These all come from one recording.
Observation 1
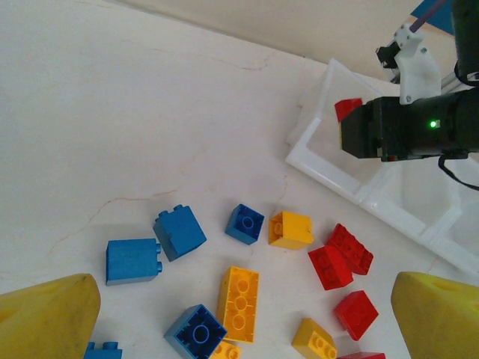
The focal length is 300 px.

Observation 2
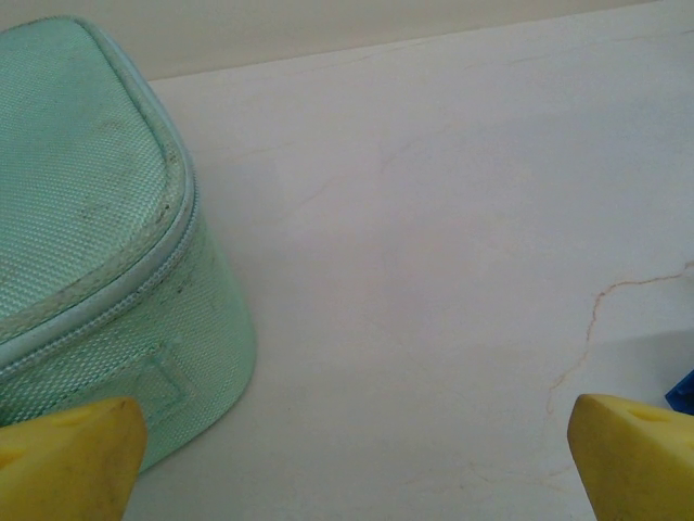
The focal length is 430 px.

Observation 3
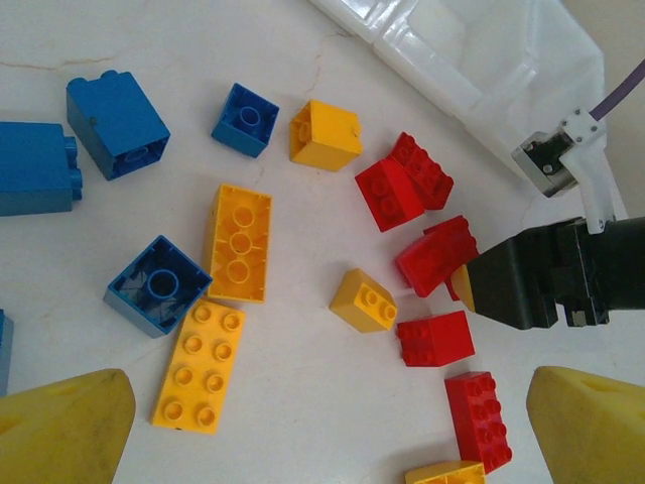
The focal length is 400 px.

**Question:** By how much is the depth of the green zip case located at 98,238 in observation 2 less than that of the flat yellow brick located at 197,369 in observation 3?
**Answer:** 9.0 cm.

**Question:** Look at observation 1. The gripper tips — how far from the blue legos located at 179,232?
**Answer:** 18.3 cm.

